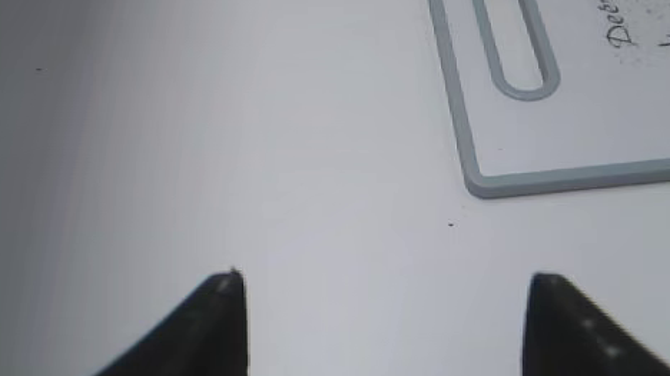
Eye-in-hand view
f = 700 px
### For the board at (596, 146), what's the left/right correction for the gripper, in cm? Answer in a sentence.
It's 12.2 centimeters to the right.

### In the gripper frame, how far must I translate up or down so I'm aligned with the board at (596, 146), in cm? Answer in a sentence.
It's 6.9 centimeters down.

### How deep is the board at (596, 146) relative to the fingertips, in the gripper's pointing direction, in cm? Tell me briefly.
Still 26.7 centimeters.

